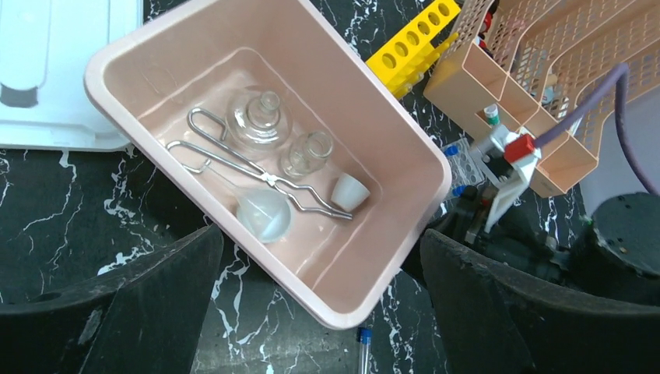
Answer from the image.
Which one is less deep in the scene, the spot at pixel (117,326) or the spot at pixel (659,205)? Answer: spot at pixel (117,326)
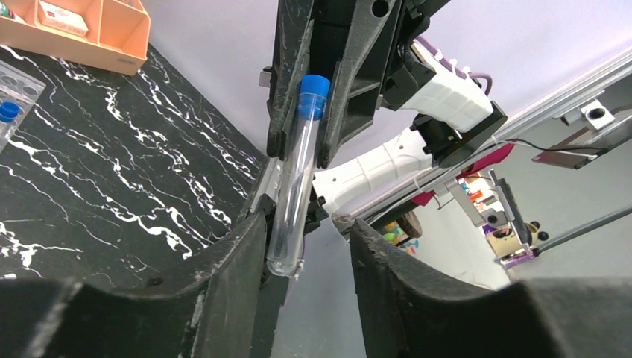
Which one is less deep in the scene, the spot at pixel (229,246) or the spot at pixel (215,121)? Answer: spot at pixel (229,246)
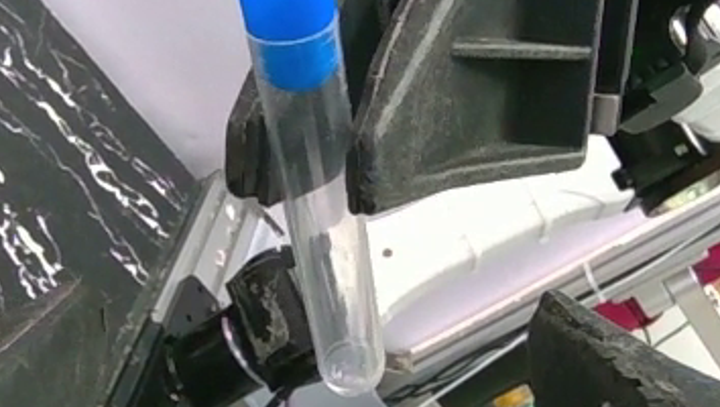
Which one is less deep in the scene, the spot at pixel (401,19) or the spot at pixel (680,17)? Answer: spot at pixel (401,19)
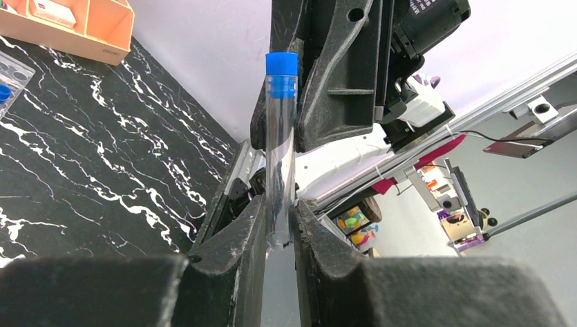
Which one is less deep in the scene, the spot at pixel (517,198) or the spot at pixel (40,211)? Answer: spot at pixel (40,211)
